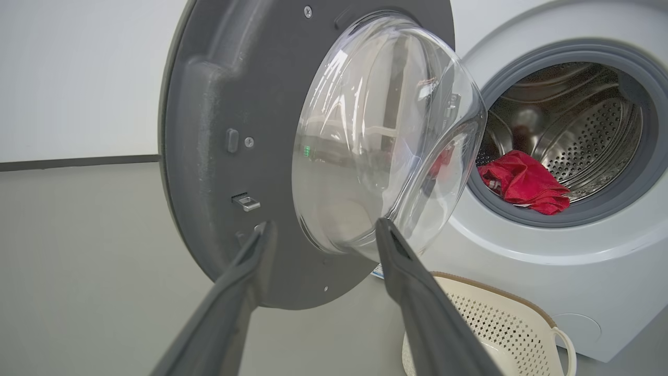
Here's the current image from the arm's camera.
Of the point at [118, 103] and the point at [161, 208], which is a longer way from the camera?
point at [118, 103]
Find the distance between the point at [161, 208] and the point at [143, 149]. In inches, please. Digits only.
20.4
I need the actual distance from the point at [338, 198] to the point at [92, 171], not the on-screen one. In inches, please. Digits only.
55.8
Looking at this photo, is the point at [459, 284] or the point at [143, 149] farther from where the picture was taken?
point at [143, 149]
Tell me the distance between the point at [118, 103] and the point at [349, 83]. In inches, please. Digits only.
53.4
